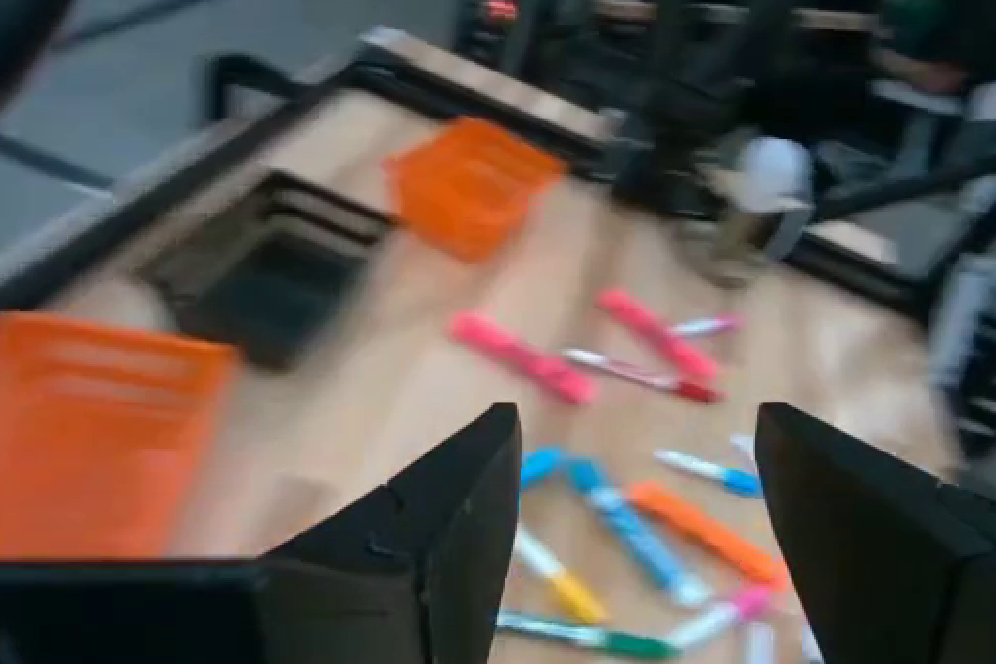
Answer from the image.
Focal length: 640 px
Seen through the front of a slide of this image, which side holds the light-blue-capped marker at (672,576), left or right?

Right.

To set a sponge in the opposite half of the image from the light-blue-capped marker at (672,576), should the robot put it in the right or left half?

Left.

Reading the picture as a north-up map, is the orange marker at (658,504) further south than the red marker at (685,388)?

Yes.

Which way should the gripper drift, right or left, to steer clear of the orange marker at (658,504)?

Left.

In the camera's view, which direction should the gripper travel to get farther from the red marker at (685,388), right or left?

Left.

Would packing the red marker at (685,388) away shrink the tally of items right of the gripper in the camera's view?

Yes.

